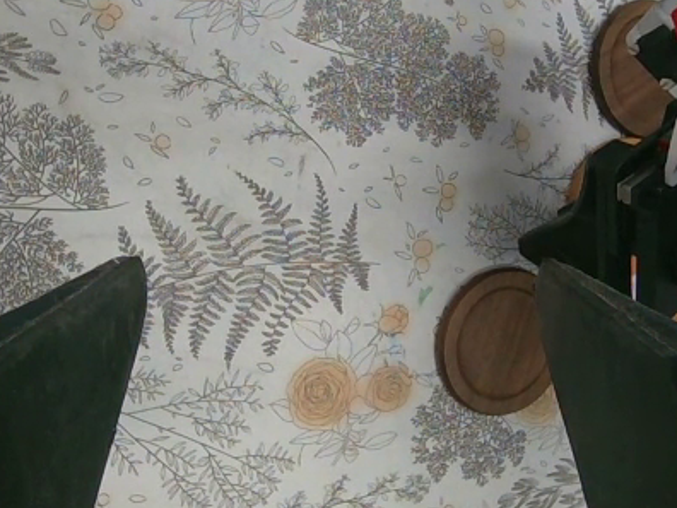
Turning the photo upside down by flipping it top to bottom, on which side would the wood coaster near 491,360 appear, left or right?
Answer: right
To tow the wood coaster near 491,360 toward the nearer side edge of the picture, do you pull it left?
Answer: no
